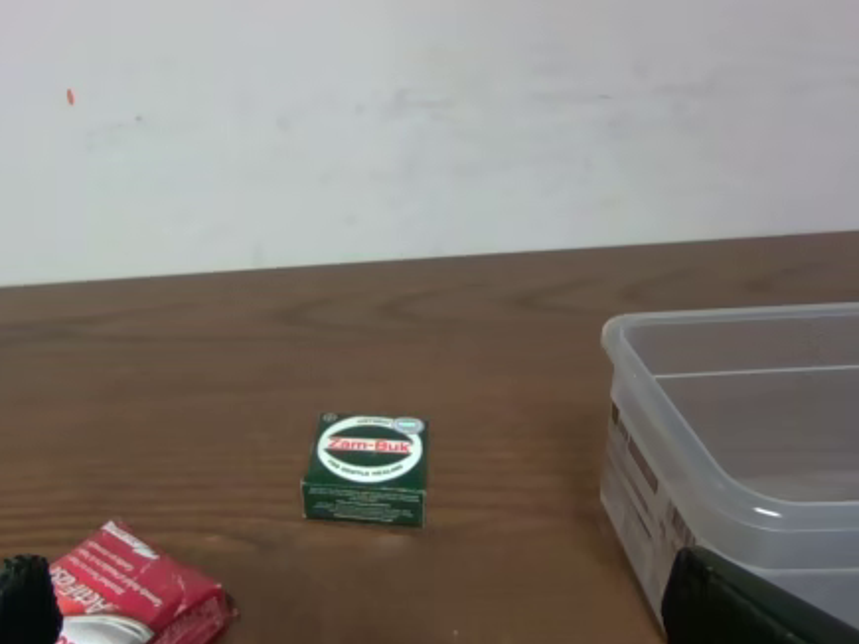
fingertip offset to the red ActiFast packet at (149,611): left 7.6 cm, down 12.6 cm and forward 10.8 cm
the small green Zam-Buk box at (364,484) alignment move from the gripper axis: right 1.0 cm and down 12.6 cm
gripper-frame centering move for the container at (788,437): right 24.1 cm and down 11.9 cm
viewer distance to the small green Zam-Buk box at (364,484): 32.0 cm
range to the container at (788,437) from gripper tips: 34.7 cm
